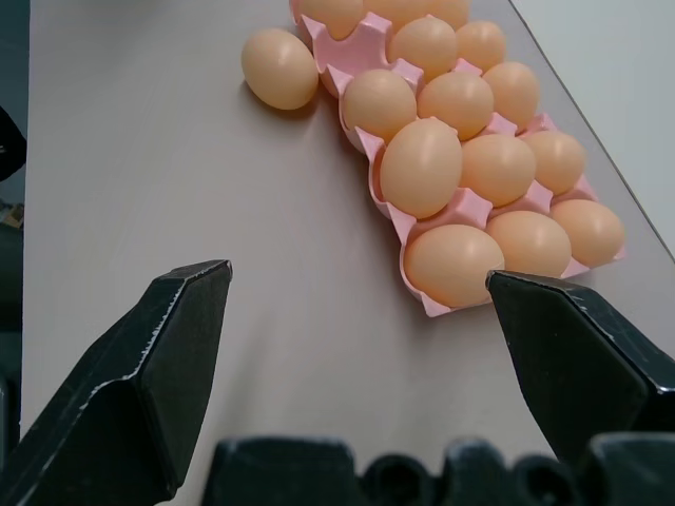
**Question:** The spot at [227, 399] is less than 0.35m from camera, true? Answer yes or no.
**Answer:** Yes.

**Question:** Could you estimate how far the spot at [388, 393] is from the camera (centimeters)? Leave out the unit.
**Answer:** 18.1

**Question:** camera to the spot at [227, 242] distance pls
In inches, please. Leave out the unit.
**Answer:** 7.8

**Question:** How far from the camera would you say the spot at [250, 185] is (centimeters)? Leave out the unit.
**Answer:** 21.6

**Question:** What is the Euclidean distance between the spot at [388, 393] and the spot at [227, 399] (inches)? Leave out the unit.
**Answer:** 2.7

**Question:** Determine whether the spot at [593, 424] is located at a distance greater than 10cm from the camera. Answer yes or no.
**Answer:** No.

